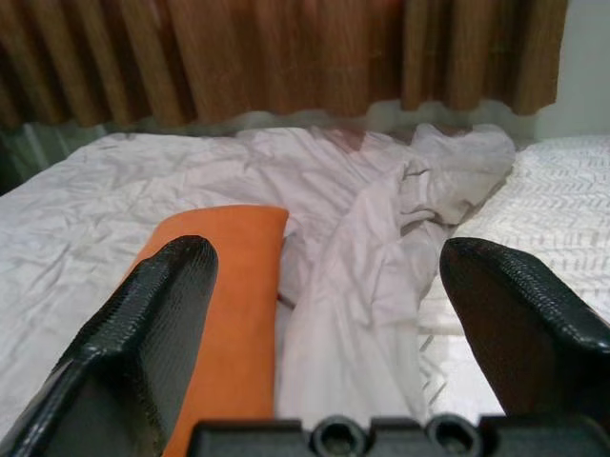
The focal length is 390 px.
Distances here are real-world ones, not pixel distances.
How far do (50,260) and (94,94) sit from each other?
0.646 metres

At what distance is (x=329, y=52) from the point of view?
2.991 feet

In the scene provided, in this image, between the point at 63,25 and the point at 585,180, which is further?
the point at 63,25

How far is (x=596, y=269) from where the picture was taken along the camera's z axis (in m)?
0.579

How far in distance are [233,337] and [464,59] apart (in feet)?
2.769

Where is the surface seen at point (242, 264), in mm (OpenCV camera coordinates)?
(-79, 49, 484)

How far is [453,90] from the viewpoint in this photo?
0.943 metres

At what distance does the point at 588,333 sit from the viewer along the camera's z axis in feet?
0.197

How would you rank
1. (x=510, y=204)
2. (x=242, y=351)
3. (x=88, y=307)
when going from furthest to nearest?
1. (x=510, y=204)
2. (x=88, y=307)
3. (x=242, y=351)

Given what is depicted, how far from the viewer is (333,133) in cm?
108.8

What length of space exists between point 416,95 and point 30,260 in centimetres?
90.3

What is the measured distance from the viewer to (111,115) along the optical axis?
117.9 centimetres

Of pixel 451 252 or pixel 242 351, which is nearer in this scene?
pixel 451 252

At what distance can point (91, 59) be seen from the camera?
109.7cm

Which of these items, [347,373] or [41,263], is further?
[41,263]

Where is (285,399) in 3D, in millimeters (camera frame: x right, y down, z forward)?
(-18, 154, 340)

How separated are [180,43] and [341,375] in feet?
3.055

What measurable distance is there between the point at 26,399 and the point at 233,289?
275mm

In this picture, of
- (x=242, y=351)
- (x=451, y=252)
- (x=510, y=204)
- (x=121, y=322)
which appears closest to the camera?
(x=121, y=322)

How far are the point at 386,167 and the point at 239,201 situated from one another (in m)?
0.355

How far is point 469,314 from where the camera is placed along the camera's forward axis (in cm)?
9.1

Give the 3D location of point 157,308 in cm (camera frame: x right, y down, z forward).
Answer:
(-2.6, 1.5, 6.7)

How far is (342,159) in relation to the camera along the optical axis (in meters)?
0.980
